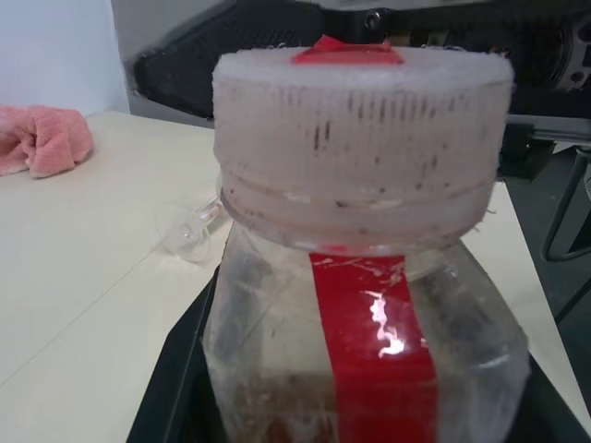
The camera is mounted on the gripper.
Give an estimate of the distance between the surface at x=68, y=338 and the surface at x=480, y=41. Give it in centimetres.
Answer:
32.5cm
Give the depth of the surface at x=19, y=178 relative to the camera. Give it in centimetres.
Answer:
49.3cm
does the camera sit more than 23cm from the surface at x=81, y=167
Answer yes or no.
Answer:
yes
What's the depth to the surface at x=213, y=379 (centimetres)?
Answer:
6.1cm
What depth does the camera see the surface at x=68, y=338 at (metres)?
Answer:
0.282m
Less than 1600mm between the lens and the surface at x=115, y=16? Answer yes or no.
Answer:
yes
